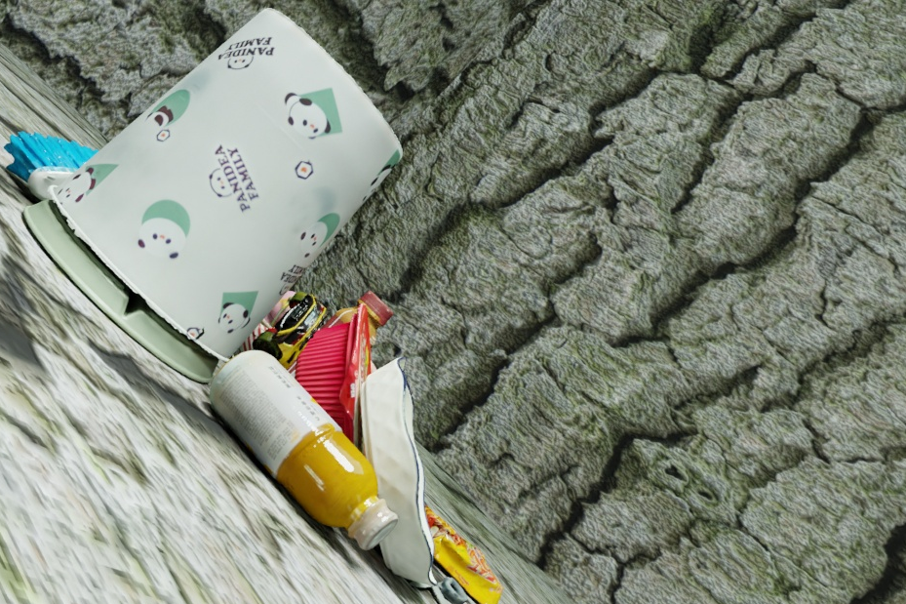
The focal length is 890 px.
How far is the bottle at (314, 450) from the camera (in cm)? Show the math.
Edge pixels: (224, 362), (383, 540)
Real size: about 19.4 cm
Size in pixels = sqrt((383 - 224)^2 + (540 - 362)^2) = 239 px
Distance = focal length * real size / size in pixels = 890 * 19.4 / 239 = 72.2 cm
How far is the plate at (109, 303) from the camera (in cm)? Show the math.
Edge pixels: (25, 207), (208, 381)
Real size: about 23.4 cm
Size in pixels = sqrt((208 - 25)^2 + (381 - 207)^2) = 253 px
Distance = focal length * real size / size in pixels = 890 * 23.4 / 253 = 82.3 cm
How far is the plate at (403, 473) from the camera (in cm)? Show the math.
Edge pixels: (387, 363), (423, 588)
Real size: about 20.9 cm
Size in pixels = sqrt((423 - 387)^2 + (588 - 363)^2) = 228 px
Distance = focal length * real size / size in pixels = 890 * 20.9 / 228 = 81.6 cm
